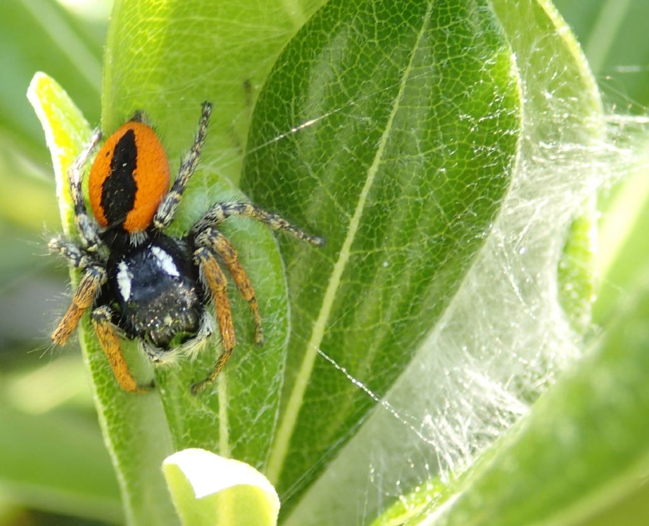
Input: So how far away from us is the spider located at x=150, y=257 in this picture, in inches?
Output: 1.8 in
